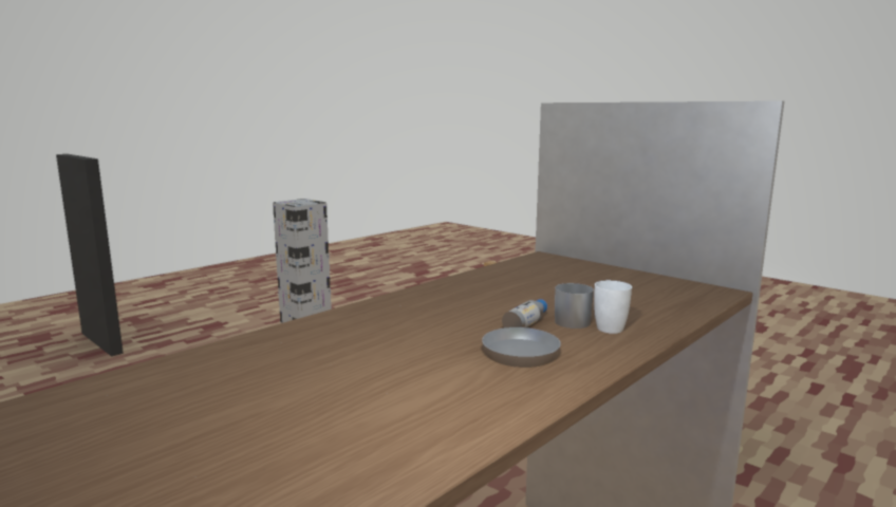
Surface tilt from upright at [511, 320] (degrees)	0
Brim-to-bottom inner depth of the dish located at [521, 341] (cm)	2.1
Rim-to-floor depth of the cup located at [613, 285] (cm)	8.8
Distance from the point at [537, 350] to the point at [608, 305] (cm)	18.4
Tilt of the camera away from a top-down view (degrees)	77
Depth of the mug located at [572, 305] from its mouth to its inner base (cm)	6.8
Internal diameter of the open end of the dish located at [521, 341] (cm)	14.0
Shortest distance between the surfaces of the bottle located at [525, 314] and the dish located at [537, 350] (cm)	1.6
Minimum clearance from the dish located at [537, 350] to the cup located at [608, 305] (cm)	13.3
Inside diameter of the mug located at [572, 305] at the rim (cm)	7.6
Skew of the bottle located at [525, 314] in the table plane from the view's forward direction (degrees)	35
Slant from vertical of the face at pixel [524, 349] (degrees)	90
